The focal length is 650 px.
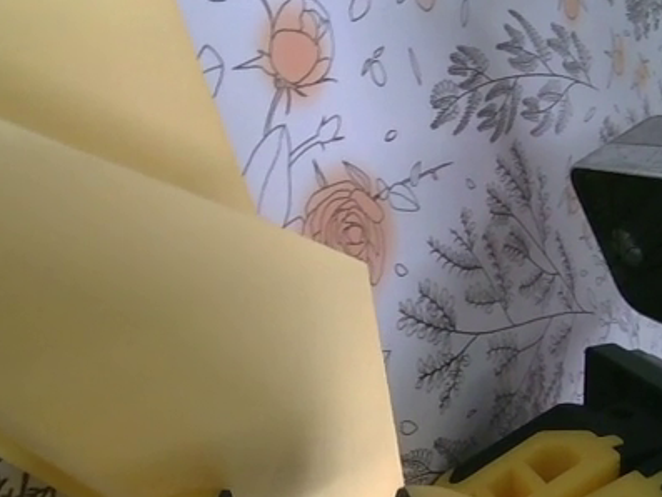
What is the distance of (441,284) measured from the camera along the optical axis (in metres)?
0.16

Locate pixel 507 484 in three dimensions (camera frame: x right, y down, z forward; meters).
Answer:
(0.041, 0.055, 0.150)

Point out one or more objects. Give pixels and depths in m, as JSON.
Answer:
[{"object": "thin yellow-orange folded paper", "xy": [65, 261], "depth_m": 0.082}]

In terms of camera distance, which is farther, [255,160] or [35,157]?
[255,160]

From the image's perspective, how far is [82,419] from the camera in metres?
0.09

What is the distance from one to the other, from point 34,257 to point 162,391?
2.7cm

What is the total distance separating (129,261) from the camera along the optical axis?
8.8 cm

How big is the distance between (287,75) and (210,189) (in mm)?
29

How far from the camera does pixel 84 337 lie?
8.4 cm

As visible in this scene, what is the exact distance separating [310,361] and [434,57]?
0.08m

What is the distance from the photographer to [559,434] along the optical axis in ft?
0.51

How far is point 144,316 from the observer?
3.53 inches

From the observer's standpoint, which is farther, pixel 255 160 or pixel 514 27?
pixel 514 27

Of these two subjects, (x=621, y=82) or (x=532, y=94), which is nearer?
(x=532, y=94)

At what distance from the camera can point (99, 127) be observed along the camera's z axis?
3.55 inches

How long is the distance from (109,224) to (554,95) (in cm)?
16.7

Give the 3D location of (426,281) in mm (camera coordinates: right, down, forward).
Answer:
(23, 8, 156)

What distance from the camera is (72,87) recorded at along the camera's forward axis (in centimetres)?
8.7
